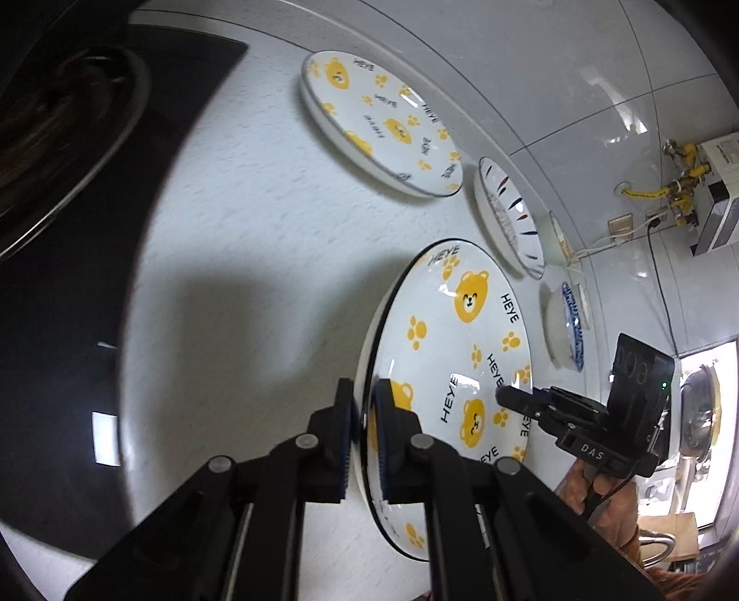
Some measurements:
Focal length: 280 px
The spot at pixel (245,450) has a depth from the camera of 12.6 centimetres.
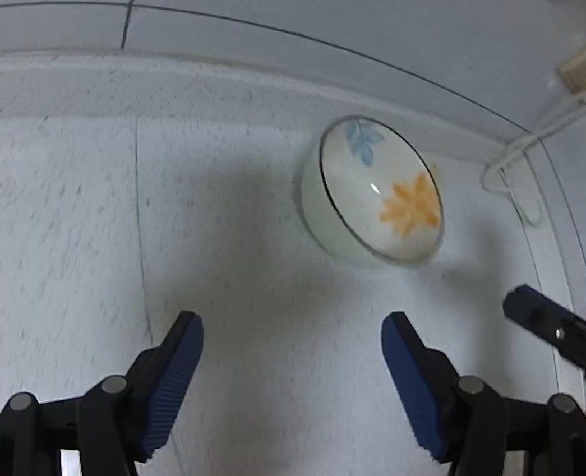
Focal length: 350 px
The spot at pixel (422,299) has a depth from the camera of 27.1 centimetres.
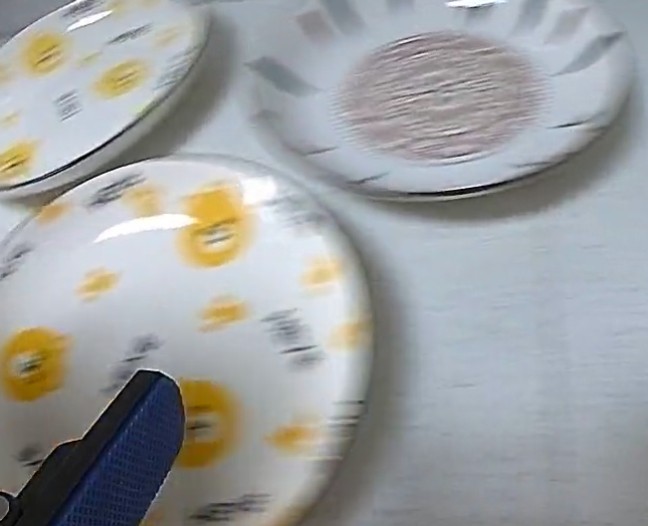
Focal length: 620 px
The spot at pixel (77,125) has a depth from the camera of 37.2 centimetres.
